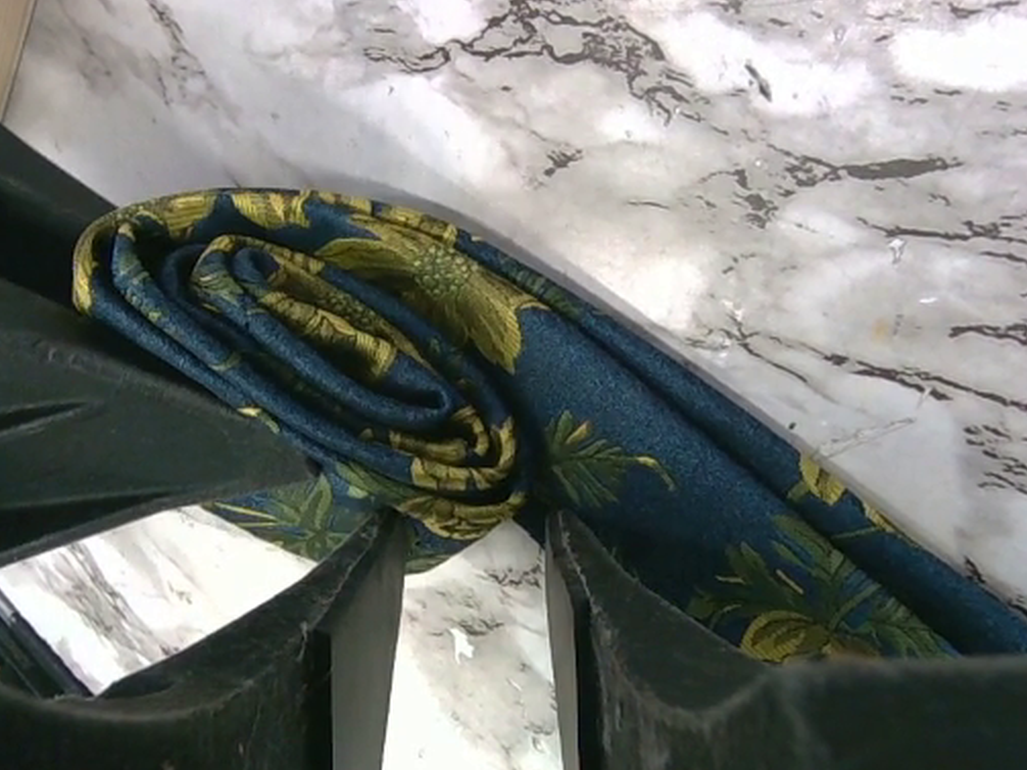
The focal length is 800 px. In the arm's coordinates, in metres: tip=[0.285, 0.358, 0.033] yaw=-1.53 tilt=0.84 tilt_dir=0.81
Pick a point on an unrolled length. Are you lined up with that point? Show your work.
Unrolled length: at (742, 519)
Where the gripper would land if lowered vertically: (471, 527)
Error right in the picture: about 0.047 m
Error up in the picture: about 0.011 m
Picture right, in the arm's axes = (cos(yaw), sin(yaw)) = (cos(-1.53), sin(-1.53)) = (0.041, -0.999)
Picture up, in the arm's axes = (-sin(yaw), cos(yaw)) = (0.999, 0.041)
Move = error right * picture right + error up * picture up = 0.047 * (0.041, -0.999) + 0.011 * (0.999, 0.041) = (0.013, -0.047) m
New position = tip + move = (0.285, 0.358) + (0.013, -0.047) = (0.298, 0.311) m
Distance to move = sqrt(0.013^2 + (-0.047)^2) = 0.049 m
Lined up (within 0.02 m)? 0.049 >= 0.02, so no
